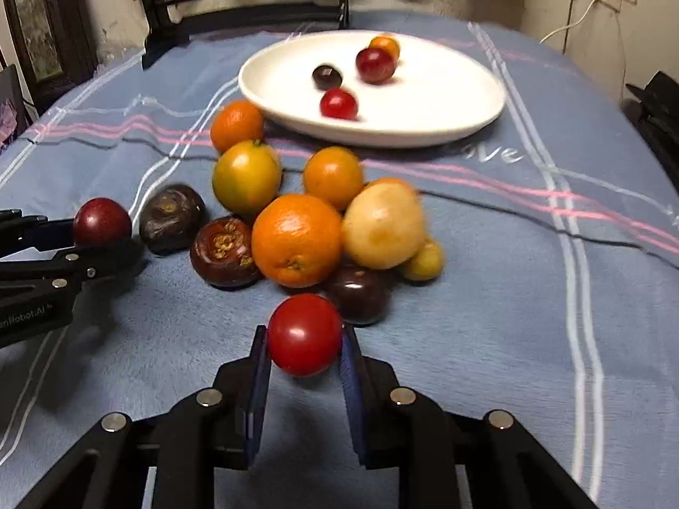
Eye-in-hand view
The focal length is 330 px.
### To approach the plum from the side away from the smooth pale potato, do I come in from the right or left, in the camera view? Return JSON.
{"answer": "left"}

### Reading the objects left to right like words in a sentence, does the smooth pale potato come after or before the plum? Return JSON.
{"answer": "after"}

